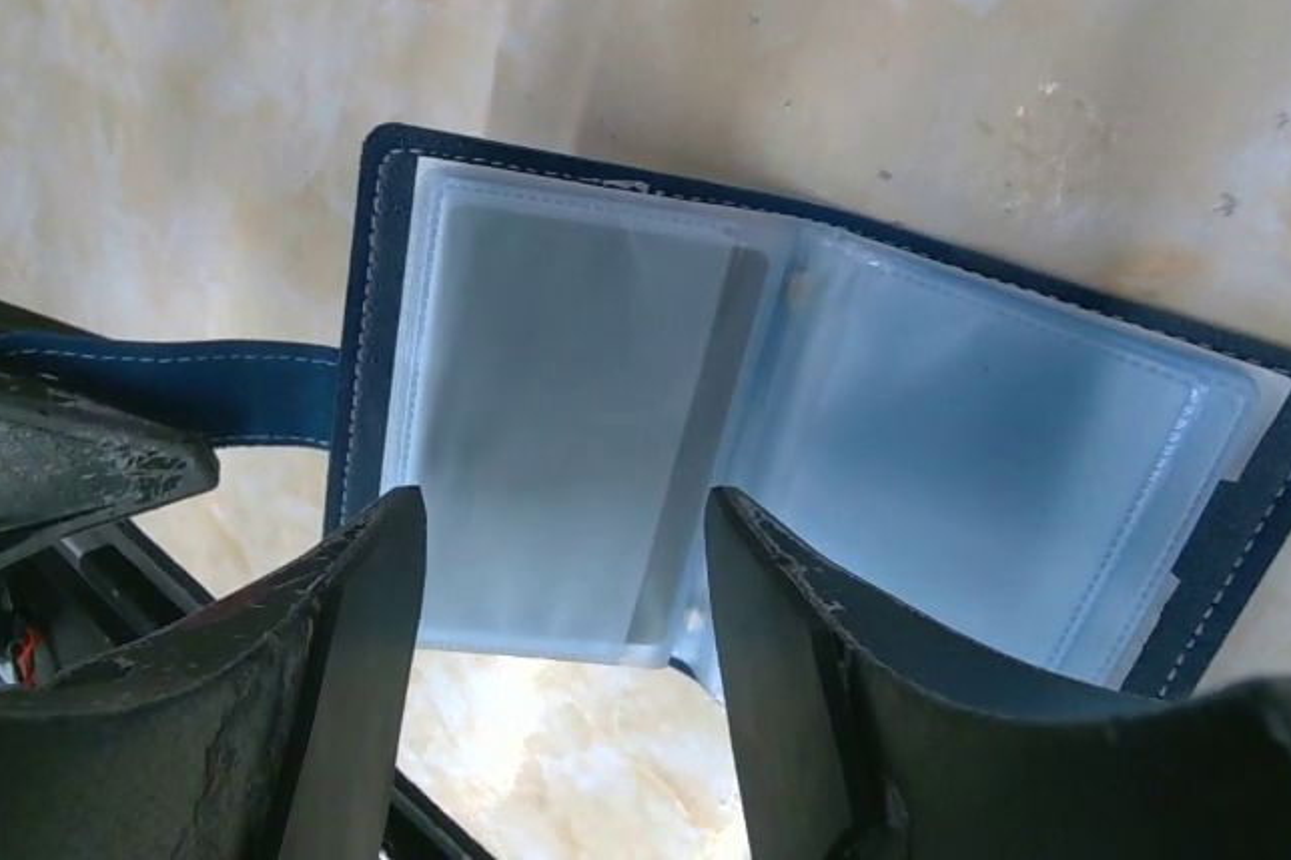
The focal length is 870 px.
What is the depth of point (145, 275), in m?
0.281
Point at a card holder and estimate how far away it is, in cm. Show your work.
Pixel: (638, 337)
Edges: (344, 372), (1276, 546)
Apparent size = sqrt((1276 - 344)^2 + (546 - 372)^2) = 948 px
Actual size: about 14.6 cm
Depth = focal length * actual size / apparent size = 870 * 14.6 / 948 = 13.4 cm
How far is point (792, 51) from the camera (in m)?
0.149
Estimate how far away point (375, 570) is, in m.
0.110
